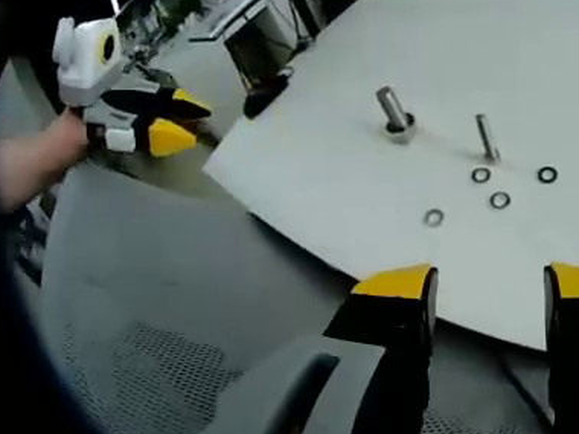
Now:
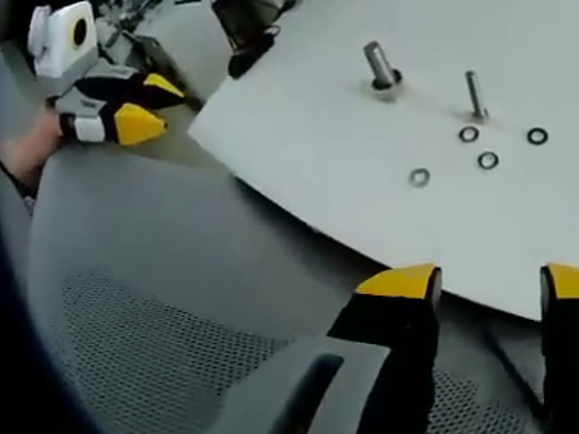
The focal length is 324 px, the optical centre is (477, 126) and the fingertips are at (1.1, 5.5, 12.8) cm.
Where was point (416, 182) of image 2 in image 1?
[431, 222]
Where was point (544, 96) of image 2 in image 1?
[552, 134]
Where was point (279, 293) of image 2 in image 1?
[297, 327]
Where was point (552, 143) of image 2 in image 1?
[561, 181]
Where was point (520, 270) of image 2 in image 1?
[529, 302]
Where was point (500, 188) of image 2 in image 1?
[512, 226]
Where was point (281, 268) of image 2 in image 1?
[299, 303]
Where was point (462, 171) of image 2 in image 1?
[475, 211]
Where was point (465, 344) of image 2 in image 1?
[483, 377]
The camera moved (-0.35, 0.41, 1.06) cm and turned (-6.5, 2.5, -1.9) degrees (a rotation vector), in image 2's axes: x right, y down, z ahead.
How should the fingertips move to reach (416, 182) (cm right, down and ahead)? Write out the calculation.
Same point in image 1: (431, 222)
Lens distortion: small
Corrected for the turn = (431, 222) rotated by (6.5, -2.5, 1.9) degrees = (415, 182)
Parallax in x = 415 - 416 = -1 px, too small to triangulate
Estimated depth: about 28.2 cm
Right of the camera = (x - centre x) * depth / focal length = (416 - 477) * 28.2 / 324 = -5.3 cm
Down from the camera = (y - centre y) * depth / focal length = (182 - 126) * 28.2 / 324 = 4.9 cm
Offset = (right, down, depth) - fingertips = (-5.3, 4.9, 28.2) - (1.1, 5.5, 12.8) = (-6.4, -0.6, 15.4) cm
Would the fingertips close on that exact spot? no
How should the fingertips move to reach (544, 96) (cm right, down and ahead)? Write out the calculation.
Same point in image 1: (552, 134)
Lens distortion: small
Corrected for the turn = (552, 134) rotated by (6.5, -2.5, 1.9) degrees = (538, 100)
Parallax in x = 538 - 544 = -6 px, too small to triangulate
Estimated depth: about 31.7 cm
Right of the camera: about 6.7 cm
Down from the camera: about -3.0 cm
Offset = (right, down, depth) - fingertips = (6.7, -3.0, 31.7) - (1.1, 5.5, 12.8) = (5.6, -8.5, 18.9) cm
Would the fingertips close on that exact spot? no
